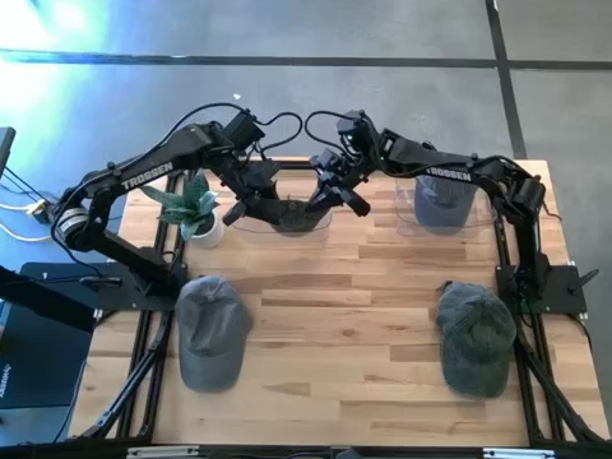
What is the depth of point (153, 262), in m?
0.907
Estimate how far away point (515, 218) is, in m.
0.740
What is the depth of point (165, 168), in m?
0.724
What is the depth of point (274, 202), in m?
0.883
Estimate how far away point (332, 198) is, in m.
0.875
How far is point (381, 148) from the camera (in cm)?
82.7
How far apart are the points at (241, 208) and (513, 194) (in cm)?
51.1
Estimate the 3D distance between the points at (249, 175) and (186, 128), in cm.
14.1
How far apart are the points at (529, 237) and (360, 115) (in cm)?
41.6
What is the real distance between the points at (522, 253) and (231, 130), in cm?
65.2
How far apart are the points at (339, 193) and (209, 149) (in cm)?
27.1
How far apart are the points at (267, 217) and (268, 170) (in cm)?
11.0
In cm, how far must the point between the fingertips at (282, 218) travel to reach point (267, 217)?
3.7
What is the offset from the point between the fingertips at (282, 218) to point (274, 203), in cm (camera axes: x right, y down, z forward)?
-1.7, -3.3, 0.2
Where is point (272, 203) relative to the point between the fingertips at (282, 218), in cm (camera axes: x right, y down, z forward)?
-2.3, -3.4, 0.7
